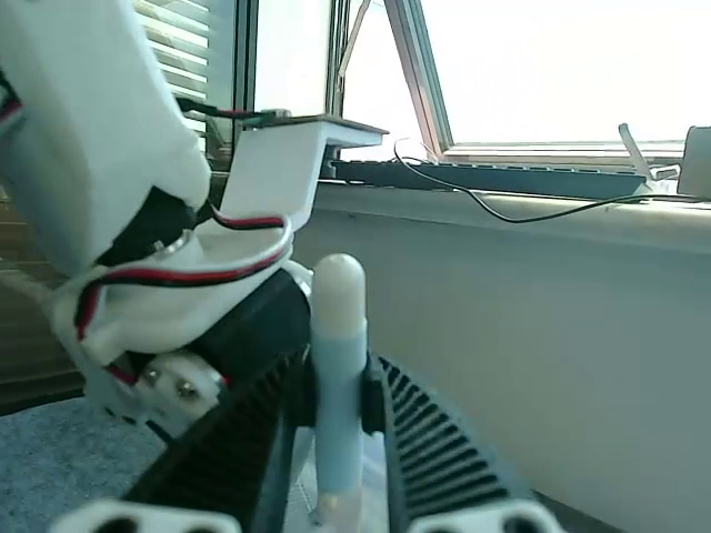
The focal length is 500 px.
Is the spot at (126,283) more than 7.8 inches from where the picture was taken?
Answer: No
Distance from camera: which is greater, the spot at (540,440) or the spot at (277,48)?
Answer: The spot at (277,48)
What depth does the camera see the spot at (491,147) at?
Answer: 38.2 inches
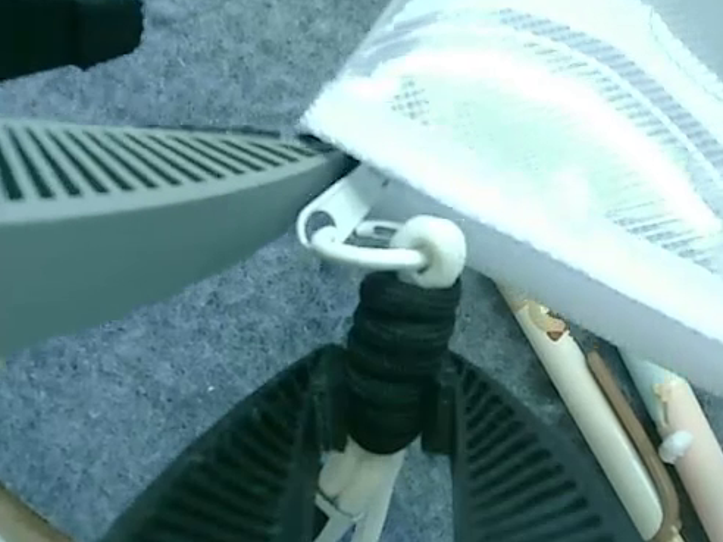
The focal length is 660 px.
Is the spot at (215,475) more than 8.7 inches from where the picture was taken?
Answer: No
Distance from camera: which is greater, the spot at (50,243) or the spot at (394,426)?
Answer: The spot at (394,426)
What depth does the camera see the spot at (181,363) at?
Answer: 8.2 inches
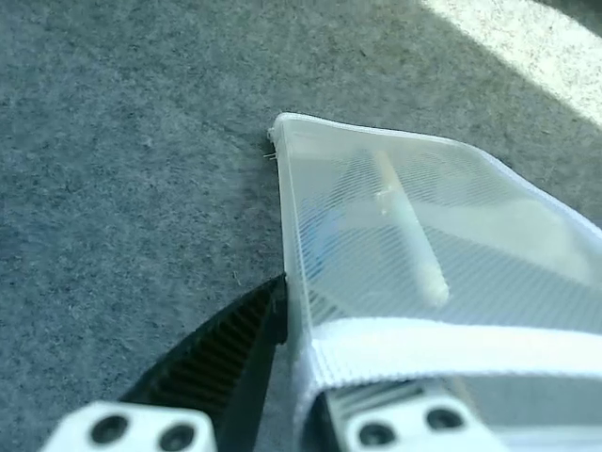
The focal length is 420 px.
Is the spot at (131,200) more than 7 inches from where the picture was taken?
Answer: Yes
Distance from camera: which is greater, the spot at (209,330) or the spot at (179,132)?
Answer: The spot at (179,132)
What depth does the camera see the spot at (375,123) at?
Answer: 11.1 inches
